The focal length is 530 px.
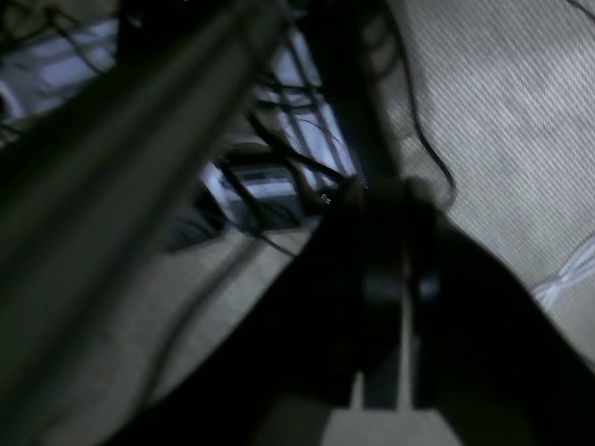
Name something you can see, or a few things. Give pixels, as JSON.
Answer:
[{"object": "metal bar", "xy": [64, 207]}]

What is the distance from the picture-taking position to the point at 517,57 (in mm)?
409

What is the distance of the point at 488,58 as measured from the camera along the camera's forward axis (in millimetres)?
414

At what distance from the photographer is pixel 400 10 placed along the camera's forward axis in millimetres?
407

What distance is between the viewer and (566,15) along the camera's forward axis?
387 millimetres

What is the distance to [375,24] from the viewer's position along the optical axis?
0.416m
